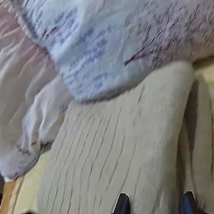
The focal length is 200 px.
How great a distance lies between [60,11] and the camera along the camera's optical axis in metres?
0.28

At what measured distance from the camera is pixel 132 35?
0.24 metres

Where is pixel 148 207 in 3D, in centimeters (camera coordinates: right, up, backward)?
(2.3, -6.1, -11.0)

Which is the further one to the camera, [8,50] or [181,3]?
[8,50]

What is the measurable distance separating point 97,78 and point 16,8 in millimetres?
246

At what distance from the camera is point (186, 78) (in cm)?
17.5

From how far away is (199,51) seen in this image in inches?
8.79

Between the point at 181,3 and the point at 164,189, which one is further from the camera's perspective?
the point at 181,3

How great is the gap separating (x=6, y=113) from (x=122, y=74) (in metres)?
0.32

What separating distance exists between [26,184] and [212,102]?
20.32 inches

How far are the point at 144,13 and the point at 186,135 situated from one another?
0.15 metres

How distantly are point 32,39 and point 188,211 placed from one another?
1.275 feet

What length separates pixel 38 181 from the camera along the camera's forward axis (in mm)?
433

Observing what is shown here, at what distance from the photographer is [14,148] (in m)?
0.50

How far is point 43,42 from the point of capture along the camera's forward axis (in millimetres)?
348

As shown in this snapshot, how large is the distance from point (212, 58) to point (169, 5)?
0.09 metres

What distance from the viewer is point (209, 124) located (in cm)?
16.6

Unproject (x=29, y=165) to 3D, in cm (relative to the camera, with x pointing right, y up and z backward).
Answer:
(-23.9, -15.9, -55.8)

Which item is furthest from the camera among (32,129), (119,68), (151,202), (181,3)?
(32,129)

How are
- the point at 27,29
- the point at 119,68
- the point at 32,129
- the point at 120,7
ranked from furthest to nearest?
1. the point at 32,129
2. the point at 27,29
3. the point at 119,68
4. the point at 120,7

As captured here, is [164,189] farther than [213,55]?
No

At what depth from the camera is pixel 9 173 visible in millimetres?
607

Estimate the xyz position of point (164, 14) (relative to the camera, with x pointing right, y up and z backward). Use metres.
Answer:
(0.058, 0.108, -0.208)
